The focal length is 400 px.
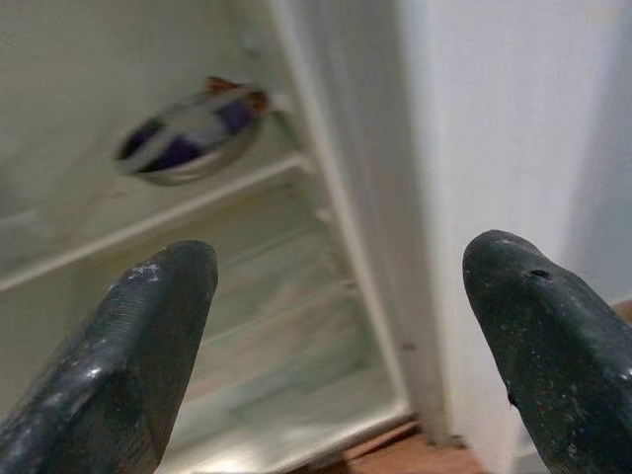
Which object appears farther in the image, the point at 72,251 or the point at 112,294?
the point at 72,251

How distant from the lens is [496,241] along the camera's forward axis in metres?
0.091

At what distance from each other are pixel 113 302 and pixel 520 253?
3.10 inches

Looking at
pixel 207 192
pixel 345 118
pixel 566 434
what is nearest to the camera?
pixel 566 434

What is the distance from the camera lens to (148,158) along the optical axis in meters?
0.400

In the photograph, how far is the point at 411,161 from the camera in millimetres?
202

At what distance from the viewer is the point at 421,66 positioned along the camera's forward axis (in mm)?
157

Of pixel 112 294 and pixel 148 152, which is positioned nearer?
pixel 112 294

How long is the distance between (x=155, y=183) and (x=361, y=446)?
500mm

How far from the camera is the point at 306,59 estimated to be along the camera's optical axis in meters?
0.207

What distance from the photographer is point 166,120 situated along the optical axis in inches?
17.27

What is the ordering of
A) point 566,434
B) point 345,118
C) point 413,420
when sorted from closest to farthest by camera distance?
point 566,434
point 345,118
point 413,420

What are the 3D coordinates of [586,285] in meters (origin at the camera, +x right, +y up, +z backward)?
(0.048, -0.009, -0.072)

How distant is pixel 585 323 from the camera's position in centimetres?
6.2

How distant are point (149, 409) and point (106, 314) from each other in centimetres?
1.7

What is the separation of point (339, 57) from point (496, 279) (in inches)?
6.24

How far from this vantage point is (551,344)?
0.067 meters

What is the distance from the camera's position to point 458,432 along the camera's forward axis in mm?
538

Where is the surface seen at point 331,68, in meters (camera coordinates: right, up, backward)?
(0.007, 0.089, -0.212)

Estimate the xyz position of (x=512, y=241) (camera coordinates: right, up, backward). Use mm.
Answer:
(43, -1, -90)

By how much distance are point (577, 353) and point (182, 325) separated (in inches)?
2.68

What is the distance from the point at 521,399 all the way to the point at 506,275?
0.024 metres

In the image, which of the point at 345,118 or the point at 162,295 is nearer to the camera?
the point at 162,295
